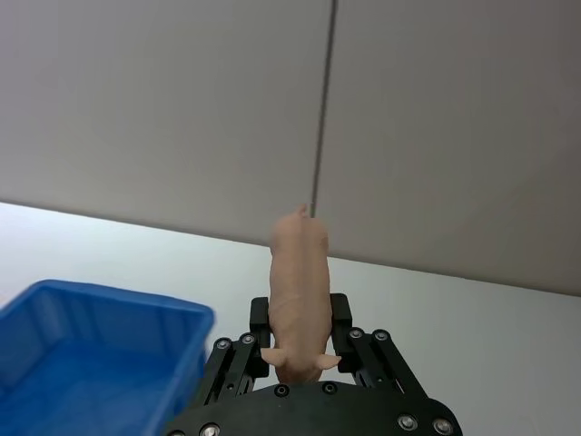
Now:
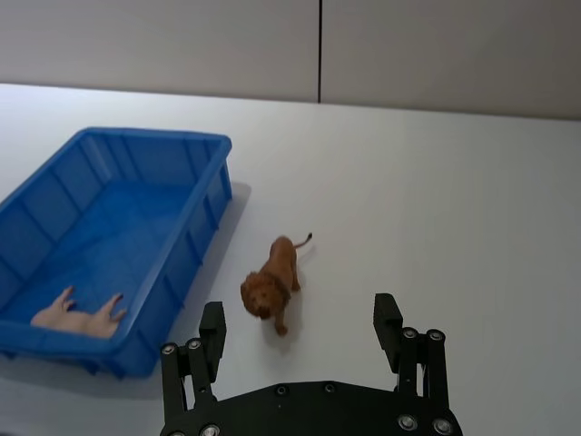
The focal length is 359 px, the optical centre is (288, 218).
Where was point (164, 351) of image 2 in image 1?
on the gripper
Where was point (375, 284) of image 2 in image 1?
out of view
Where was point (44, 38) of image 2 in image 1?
[26, 159]
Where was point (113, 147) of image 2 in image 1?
[71, 305]
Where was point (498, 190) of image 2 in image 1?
[520, 386]
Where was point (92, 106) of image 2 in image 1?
[61, 233]
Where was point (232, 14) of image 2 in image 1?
[229, 160]
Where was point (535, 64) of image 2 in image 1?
[531, 238]
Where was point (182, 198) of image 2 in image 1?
[147, 374]
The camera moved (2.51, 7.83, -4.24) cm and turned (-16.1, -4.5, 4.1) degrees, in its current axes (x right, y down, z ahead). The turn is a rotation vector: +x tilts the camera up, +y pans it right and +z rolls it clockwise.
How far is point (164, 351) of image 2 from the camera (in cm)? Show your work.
In image 1: it moves with the camera, so can't triangulate
Estimated depth ≈ 14.6 cm
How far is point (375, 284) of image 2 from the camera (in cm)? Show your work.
In image 1: out of view, so can't triangulate
Estimated depth ≈ 32.4 cm
